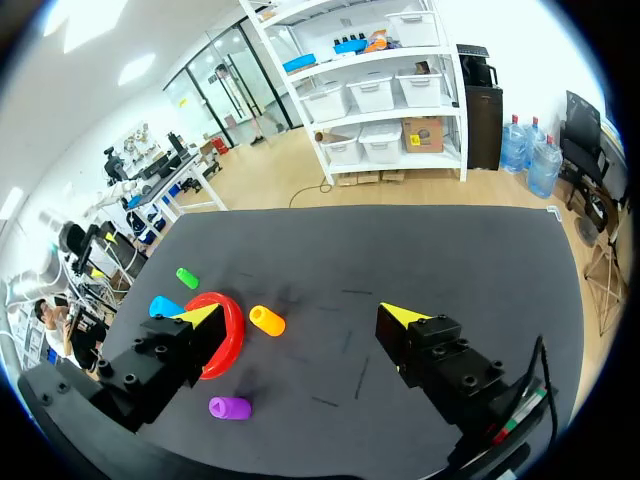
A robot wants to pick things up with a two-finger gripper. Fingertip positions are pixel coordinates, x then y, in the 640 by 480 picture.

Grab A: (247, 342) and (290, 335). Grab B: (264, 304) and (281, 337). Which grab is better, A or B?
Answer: B

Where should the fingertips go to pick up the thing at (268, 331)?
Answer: [[260, 336], [279, 308]]

